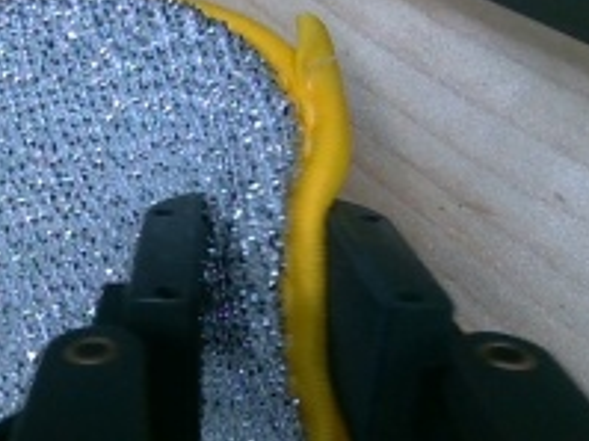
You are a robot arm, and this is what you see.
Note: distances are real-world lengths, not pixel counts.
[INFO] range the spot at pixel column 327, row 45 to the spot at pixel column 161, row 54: 28mm
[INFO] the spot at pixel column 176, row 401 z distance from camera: 73mm
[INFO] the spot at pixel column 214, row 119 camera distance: 99mm
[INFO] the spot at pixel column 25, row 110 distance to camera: 102mm
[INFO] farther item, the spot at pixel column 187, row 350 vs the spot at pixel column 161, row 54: The spot at pixel column 161, row 54
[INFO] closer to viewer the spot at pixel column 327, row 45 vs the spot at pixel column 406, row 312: The spot at pixel column 406, row 312
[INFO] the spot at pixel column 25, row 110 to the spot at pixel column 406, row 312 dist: 70mm
